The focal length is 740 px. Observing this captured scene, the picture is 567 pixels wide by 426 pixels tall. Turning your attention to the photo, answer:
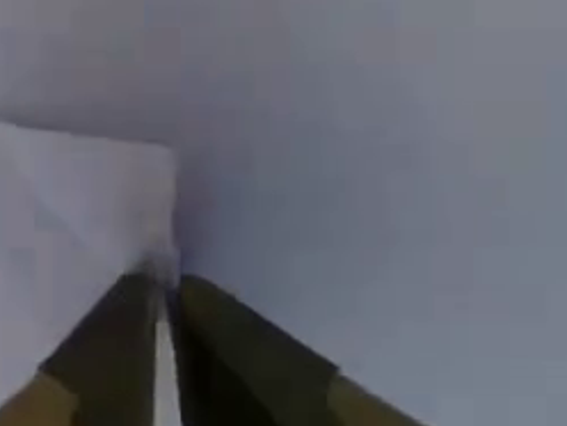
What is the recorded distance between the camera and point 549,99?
11.1cm

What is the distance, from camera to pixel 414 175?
0.113 m

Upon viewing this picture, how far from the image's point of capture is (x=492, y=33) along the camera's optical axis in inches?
4.22

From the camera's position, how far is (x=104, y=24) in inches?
3.94

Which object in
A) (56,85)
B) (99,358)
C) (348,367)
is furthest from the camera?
(348,367)

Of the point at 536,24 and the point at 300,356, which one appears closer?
the point at 300,356

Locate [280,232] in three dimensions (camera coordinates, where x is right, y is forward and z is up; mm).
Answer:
(-1, 113, -3)

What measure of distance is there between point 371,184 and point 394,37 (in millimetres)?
21

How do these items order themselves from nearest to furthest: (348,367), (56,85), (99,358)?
1. (99,358)
2. (56,85)
3. (348,367)

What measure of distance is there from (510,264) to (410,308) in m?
0.015

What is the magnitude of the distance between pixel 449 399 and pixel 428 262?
2.4 cm

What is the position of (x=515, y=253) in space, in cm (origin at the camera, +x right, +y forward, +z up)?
(3.2, 11.8, -0.6)

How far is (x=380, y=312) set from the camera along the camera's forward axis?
0.119 metres

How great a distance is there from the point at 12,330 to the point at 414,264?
6.3 cm

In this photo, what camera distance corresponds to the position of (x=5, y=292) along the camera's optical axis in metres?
0.111

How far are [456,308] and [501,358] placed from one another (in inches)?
0.44

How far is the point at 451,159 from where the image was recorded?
4.43 inches

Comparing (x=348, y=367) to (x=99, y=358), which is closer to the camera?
(x=99, y=358)

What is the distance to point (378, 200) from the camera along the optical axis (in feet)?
0.372

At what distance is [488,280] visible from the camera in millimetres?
119

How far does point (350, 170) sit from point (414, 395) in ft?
0.127

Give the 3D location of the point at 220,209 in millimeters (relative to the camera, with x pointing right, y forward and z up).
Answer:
(-10, 111, 1)

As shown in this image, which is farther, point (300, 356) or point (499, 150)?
point (499, 150)
